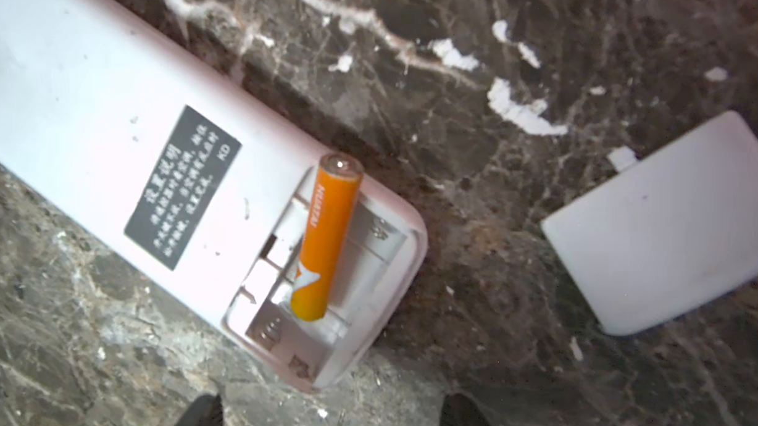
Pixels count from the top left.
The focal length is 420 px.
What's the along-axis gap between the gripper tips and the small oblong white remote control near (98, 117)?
about 4.2 cm
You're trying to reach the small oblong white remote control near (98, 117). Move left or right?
left
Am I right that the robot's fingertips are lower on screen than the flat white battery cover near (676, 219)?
yep
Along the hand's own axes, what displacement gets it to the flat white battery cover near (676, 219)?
right: 8.4 cm / up: 3.6 cm / forward: 2.1 cm
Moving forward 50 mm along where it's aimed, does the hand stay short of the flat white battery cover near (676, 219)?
nope
